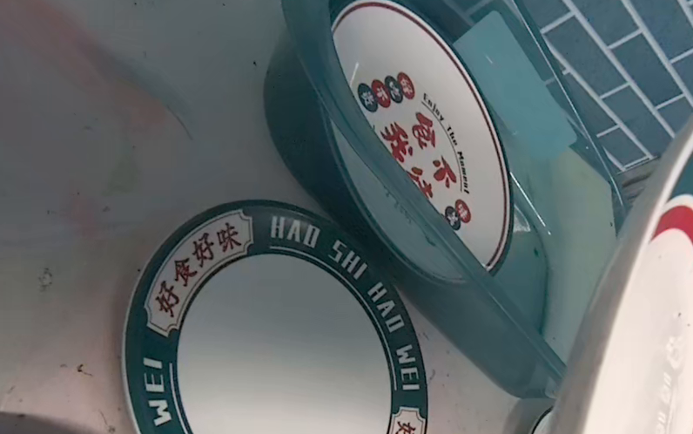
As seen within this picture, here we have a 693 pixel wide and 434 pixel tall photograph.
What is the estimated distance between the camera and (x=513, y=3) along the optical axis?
482 millimetres

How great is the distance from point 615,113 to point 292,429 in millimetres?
557

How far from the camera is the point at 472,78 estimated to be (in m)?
0.508

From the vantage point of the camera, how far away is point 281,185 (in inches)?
15.07

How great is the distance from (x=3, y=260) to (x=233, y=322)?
9.4 cm

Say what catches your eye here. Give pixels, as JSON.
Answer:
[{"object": "white plate", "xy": [638, 395]}, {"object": "plastic bin", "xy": [294, 105]}]

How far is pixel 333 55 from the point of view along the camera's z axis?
12.52 inches

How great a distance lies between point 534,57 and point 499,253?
0.499ft

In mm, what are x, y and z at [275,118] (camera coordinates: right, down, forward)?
(-35, -49, 397)

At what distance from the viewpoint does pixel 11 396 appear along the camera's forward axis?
0.260 m

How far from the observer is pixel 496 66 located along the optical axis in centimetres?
50.6

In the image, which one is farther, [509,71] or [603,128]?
[603,128]

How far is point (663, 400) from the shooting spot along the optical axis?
0.151 meters

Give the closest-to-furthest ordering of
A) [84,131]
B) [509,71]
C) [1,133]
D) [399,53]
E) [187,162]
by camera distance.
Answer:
[1,133]
[84,131]
[187,162]
[399,53]
[509,71]

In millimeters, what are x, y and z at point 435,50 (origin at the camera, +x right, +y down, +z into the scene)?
(74, -116, 492)

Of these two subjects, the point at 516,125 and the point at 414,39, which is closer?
the point at 414,39

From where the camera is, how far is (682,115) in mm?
683

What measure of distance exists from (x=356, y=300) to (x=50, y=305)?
157 mm
